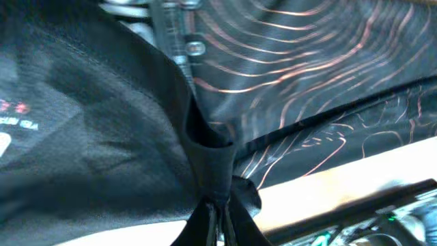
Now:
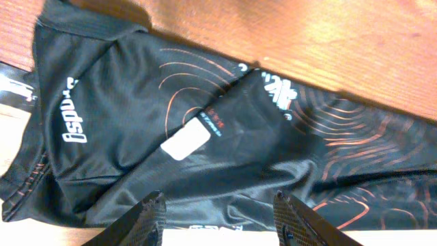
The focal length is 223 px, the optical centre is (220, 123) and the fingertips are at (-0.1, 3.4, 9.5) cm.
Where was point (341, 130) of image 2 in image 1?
[298, 50]
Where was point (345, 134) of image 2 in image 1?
[306, 55]
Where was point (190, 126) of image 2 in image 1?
out of view
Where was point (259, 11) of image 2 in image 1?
out of view
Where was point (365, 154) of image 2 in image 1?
[340, 79]
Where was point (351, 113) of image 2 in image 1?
[312, 14]
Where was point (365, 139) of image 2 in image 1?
[340, 56]
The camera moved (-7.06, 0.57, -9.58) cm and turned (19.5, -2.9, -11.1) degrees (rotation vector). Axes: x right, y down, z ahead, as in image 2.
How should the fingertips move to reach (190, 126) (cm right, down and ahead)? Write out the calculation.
Same point in image 1: out of view, so can't triangulate
Depth by eye: about 16.0 cm
Right of the camera = (x - centre x) * depth / focal length = (190 - 220) * 16.0 / 223 = -2.2 cm
Down from the camera = (y - centre y) * depth / focal length = (126 - 123) * 16.0 / 223 = 0.2 cm
Offset = (right, down, depth) - fingertips = (-2.2, 0.2, 16.0) - (-0.1, 3.4, 9.5) = (-2.1, -3.2, 6.5) cm
Between the fingers? no
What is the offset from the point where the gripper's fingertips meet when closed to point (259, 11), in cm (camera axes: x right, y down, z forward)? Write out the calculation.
Same point in image 1: out of view, so can't triangulate
Depth by eye: about 18.1 cm
Right of the camera = (x - centre x) * depth / focal length = (259 - 220) * 18.1 / 223 = 3.2 cm
Down from the camera = (y - centre y) * depth / focal length = (11 - 123) * 18.1 / 223 = -9.1 cm
Offset = (right, down, depth) - fingertips = (3.2, -9.1, 18.1) - (-0.1, 3.4, 9.5) = (3.3, -12.5, 8.6) cm
Between the fingers? no
